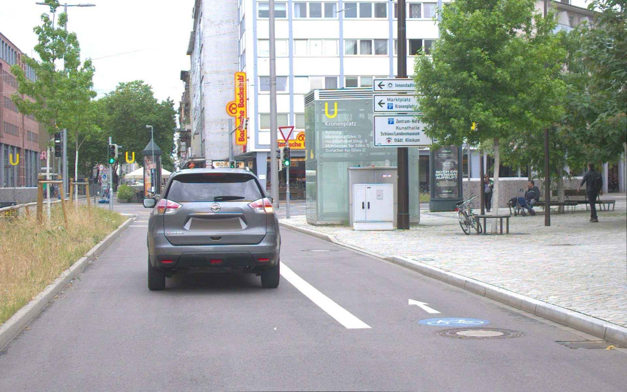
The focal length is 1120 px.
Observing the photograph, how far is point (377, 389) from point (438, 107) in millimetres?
21908

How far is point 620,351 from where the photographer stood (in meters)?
10.2

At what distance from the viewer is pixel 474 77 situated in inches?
1114

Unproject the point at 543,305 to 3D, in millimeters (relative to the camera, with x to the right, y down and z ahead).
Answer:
(2654, 1292, 12781)

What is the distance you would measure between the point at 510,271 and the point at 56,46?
46.2ft

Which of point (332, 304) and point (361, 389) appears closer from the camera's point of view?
point (361, 389)

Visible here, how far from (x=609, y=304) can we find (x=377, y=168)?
77.7 feet

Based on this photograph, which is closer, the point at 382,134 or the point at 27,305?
the point at 27,305

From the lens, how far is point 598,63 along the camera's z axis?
110ft

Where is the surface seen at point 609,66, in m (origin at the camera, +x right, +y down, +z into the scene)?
(8.87, -3.69, 33.27)

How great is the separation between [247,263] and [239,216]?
612 millimetres

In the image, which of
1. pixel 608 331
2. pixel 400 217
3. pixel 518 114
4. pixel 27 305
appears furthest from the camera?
pixel 400 217

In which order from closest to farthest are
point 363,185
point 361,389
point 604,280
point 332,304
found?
point 361,389, point 332,304, point 604,280, point 363,185

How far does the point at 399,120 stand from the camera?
108ft

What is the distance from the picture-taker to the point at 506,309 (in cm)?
1344

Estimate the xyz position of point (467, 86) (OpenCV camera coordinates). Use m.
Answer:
(3.99, -2.68, 28.56)

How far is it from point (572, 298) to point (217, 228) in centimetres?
451

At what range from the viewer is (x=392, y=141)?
3295 cm

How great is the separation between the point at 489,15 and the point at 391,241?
6228 mm

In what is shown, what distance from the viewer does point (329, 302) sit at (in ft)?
46.9

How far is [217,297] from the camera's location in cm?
1499

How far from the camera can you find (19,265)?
1343 cm

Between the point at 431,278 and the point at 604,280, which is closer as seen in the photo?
the point at 604,280
